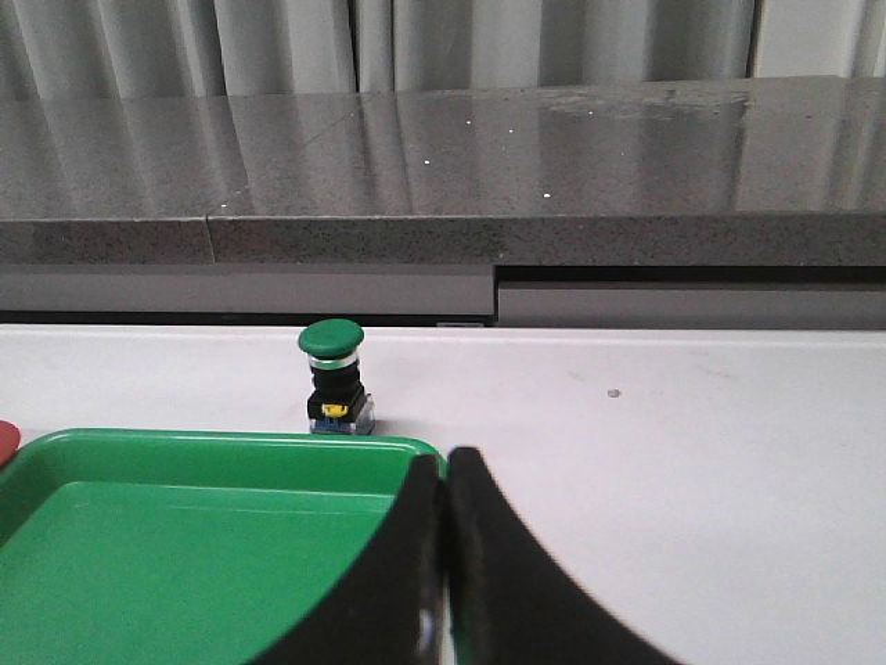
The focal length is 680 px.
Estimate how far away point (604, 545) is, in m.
0.35
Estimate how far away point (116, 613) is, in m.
0.32
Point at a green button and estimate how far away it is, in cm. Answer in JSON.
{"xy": [330, 338], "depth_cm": 39.4}
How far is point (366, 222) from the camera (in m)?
0.52
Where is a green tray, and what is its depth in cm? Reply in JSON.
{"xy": [155, 546], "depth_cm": 35.6}
